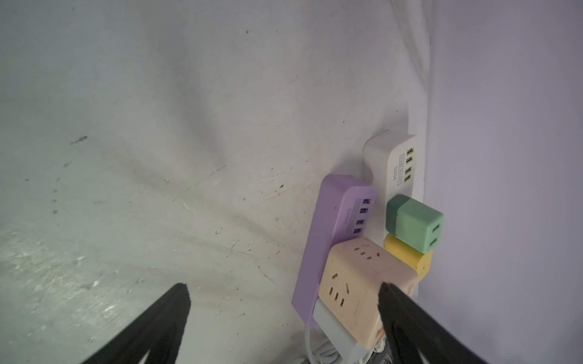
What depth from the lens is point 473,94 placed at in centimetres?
25.2

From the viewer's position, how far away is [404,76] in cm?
22.0

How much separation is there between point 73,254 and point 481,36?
395 mm

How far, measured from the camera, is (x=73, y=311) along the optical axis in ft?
0.413

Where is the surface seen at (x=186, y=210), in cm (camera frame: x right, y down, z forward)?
(-7.1, 2.0, 14.2)

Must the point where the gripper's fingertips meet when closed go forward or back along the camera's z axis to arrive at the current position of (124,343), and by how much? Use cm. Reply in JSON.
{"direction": "back", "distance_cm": 3.3}

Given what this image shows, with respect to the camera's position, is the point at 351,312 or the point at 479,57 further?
the point at 479,57

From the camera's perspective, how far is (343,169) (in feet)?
0.705

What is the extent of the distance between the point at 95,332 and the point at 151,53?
0.562ft

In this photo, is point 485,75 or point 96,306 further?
point 485,75

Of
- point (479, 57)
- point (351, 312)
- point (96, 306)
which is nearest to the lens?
point (96, 306)

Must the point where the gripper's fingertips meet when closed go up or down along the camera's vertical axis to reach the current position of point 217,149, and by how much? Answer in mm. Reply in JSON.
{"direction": "up", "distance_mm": 69}

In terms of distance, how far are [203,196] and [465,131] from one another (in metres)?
0.339

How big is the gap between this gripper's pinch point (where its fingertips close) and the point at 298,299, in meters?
0.157

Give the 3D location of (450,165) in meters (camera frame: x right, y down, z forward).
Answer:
(0.252, -0.019, 0.316)

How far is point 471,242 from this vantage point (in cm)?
35.6

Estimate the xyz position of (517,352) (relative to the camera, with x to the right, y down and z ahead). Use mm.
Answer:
(445, 315, 394)

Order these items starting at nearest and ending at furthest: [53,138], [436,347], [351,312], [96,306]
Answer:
[436,347] < [53,138] < [96,306] < [351,312]

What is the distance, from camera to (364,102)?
0.656 ft

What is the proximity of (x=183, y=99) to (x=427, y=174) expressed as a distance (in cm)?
36.2

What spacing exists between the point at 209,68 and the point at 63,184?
0.096 meters

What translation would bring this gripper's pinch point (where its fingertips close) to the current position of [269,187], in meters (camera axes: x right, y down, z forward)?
(-0.016, -0.044, 0.077)

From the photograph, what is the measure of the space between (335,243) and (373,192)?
0.192 ft

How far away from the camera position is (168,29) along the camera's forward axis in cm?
10.8

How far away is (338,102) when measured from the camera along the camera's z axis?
7.20 inches

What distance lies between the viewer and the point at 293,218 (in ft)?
0.652

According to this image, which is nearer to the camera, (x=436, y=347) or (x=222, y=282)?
(x=436, y=347)
